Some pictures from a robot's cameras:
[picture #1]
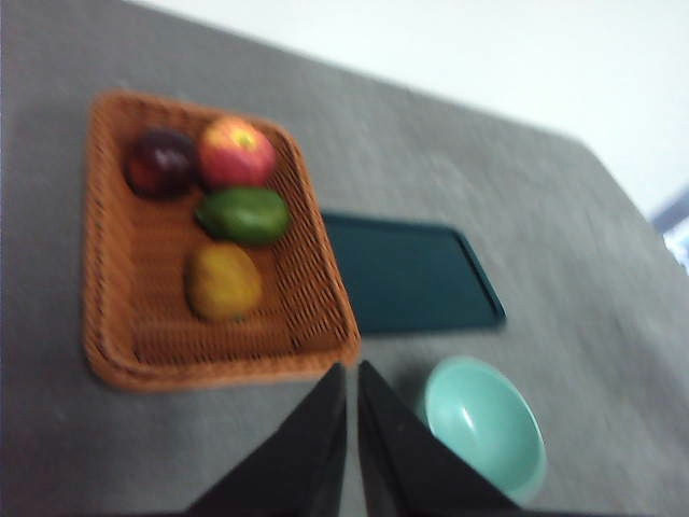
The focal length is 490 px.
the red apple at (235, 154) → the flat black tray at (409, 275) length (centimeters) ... 24
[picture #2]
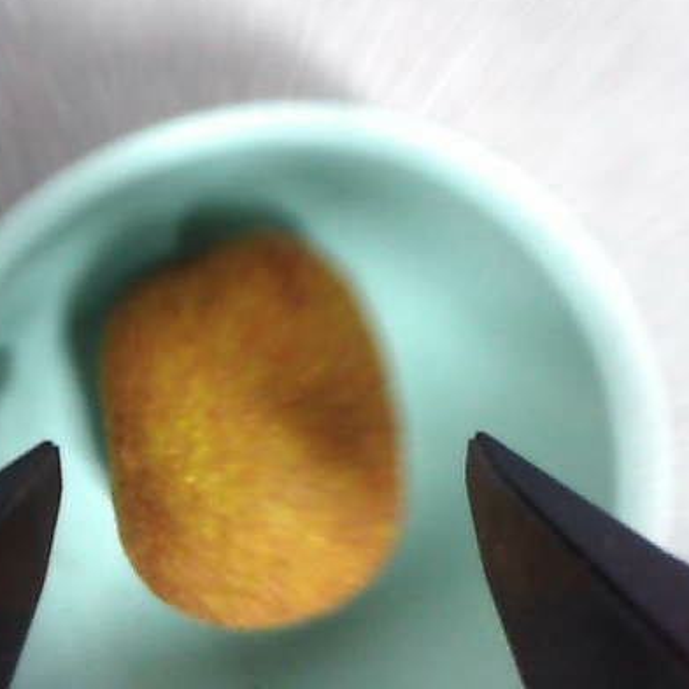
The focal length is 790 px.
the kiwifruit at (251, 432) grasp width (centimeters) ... 5
